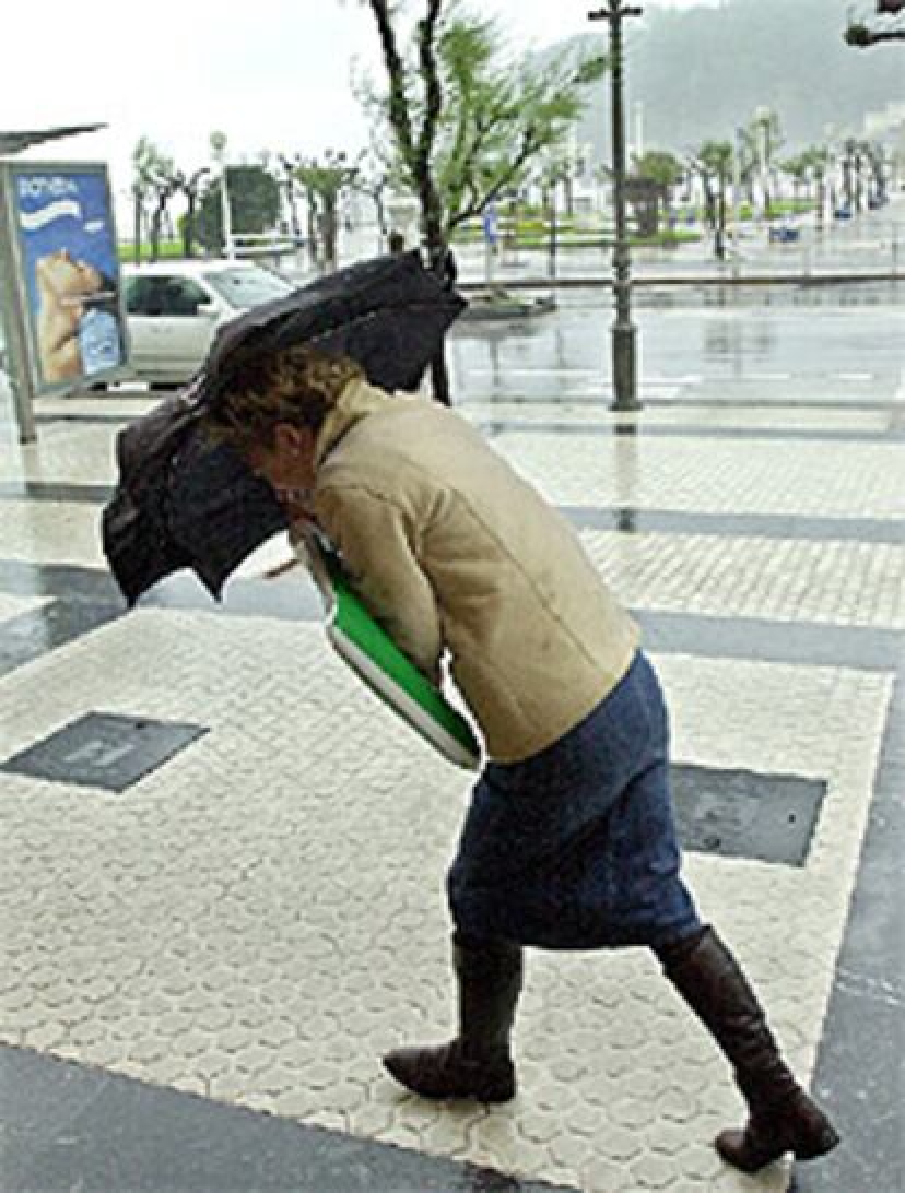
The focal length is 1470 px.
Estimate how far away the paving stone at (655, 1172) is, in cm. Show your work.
Endpoints: (630, 1176), (677, 1176)
Physical size: about 9.4 cm
Size in pixels = 677 - 630 = 47 px
Depth = focal length * physical size / size in pixels = 1470 * 9.4 / 47 = 294.0 cm
